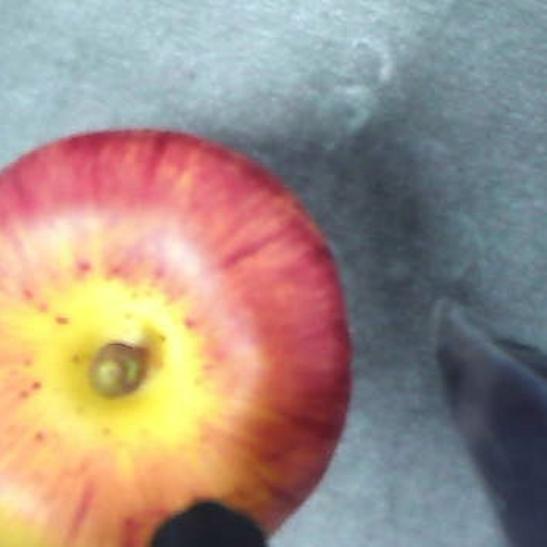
Are my finger tips less than 4 inches off from the apple?
(A) Yes (B) No
Answer: A
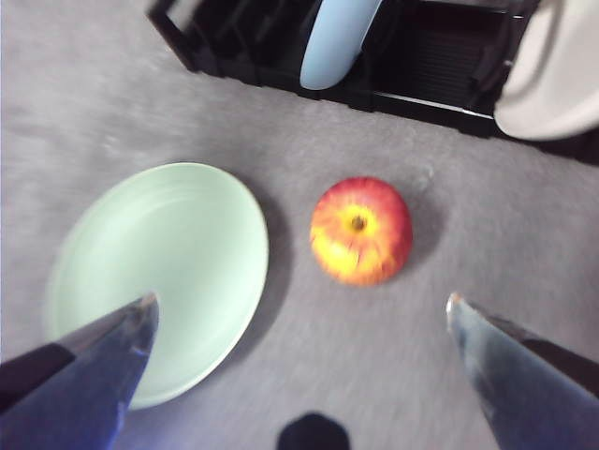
Are my finger tips less than 3 inches off from the red apple?
(A) No (B) Yes
Answer: A
